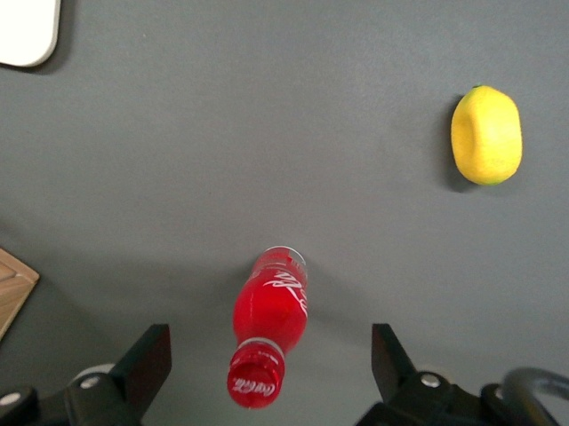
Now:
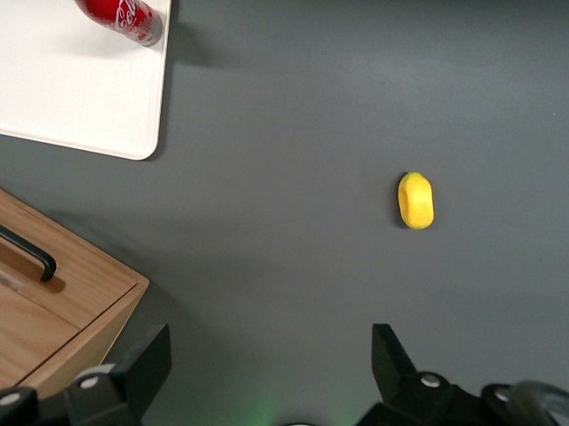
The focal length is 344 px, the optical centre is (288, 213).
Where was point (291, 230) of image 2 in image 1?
[273, 192]
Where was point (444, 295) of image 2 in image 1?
[526, 308]
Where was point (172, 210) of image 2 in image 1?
[79, 157]
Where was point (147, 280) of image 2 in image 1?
[34, 275]
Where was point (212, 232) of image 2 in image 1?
[145, 193]
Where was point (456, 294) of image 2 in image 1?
[547, 307]
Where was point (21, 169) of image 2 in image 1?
out of view
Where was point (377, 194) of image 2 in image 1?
[416, 133]
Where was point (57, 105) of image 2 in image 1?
out of view
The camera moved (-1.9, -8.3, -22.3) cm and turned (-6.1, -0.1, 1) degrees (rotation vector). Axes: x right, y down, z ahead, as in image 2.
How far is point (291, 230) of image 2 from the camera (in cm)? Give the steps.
Same point in image 1: (273, 192)
Lens distortion: small
Without the rotation = (273, 192) rotated by (6.1, 0.1, -1) degrees = (273, 155)
Shift in y = 155 − 230 = -75 px
Pixels from centre = 155 − 213 = -58 px
Depth = (focal length × move down − pixels from centre × move ahead) / shift = (344 × (-8.3) − (-58) × (-22.3)) / (-75) = (-2855.2 − 1293.4) / (-75) = -4148.6 / (-75) = 55.3 cm
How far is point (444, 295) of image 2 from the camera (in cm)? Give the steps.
Same point in image 1: (526, 308)
Lens distortion: small
Without the rotation = (526, 308) rotated by (6.1, 0.1, -1) degrees = (523, 266)
Shift in x = 523 − 444 = 79 px
Pixels from centre = 523 − 288 = 235 px
Depth = (focal length × move right − pixels from centre × move ahead) / shift = (344 × (-1.9) − 235 × (-22.3)) / 79 = (-653.6 − (-5240.5)) / 79 = 4586.9 / 79 = 58.1 cm
